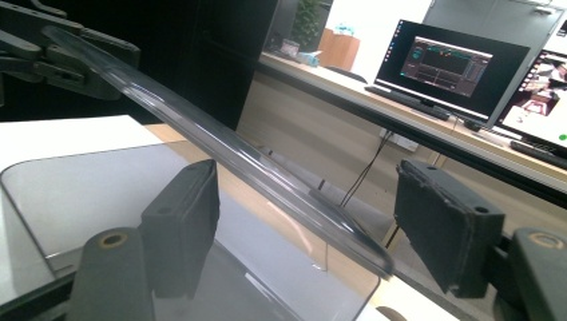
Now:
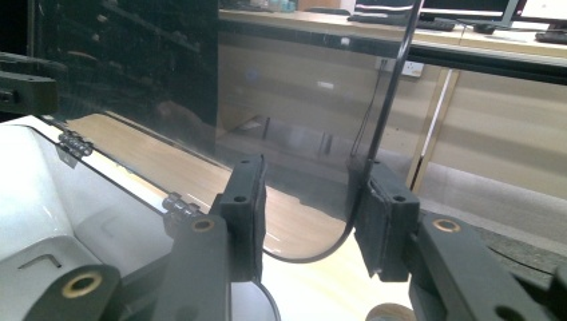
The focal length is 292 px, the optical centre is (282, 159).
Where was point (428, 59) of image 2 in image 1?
[422, 141]
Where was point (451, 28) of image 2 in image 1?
[446, 118]
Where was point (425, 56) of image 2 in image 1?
[421, 138]
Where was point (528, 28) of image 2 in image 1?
[506, 135]
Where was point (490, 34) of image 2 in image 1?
[476, 131]
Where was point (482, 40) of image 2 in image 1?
[468, 136]
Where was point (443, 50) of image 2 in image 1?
[438, 138]
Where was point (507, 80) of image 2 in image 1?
[483, 173]
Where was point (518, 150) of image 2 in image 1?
hidden
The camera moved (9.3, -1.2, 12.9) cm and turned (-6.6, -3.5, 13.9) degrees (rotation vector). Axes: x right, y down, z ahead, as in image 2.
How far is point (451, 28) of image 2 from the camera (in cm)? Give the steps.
In image 1: (446, 118)
Lens distortion: small
With the camera's turn undone = (446, 118) rotated by (6.6, 3.5, -13.9) degrees = (456, 37)
Disparity in y = 37 - 28 = 9 px, too small to triangulate
Depth by eye ≈ 114.3 cm
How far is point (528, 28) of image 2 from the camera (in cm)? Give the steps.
In image 1: (506, 135)
Lens distortion: small
With the camera's turn undone = (506, 135) rotated by (6.6, 3.5, -13.9) degrees = (525, 39)
Disparity in y = 39 - 28 = 11 px
Pixels from centre = 39 - 159 = -120 px
Depth = (focal length * move down - pixels from centre * move ahead) / disparity = (292 * (-1.2) - (-120) * 12.9) / 11 = (-350.4 - (-1548)) / 11 = 1197.6 / 11 = 108.9 cm
